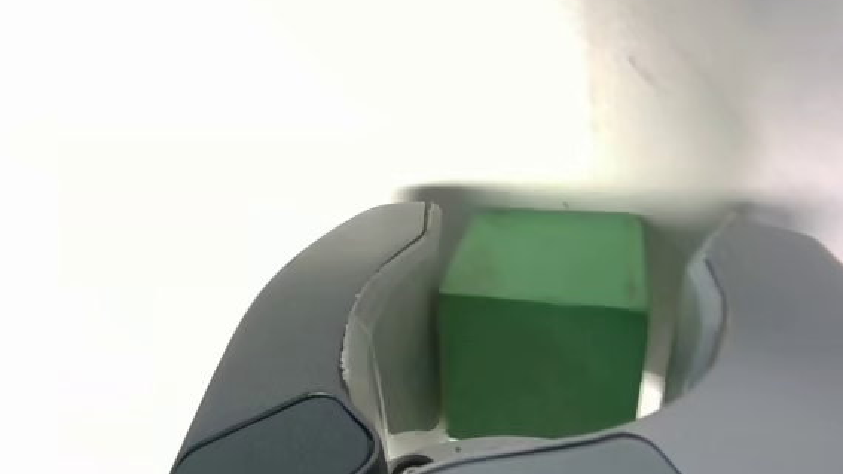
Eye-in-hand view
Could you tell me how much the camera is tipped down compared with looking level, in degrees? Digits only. 57
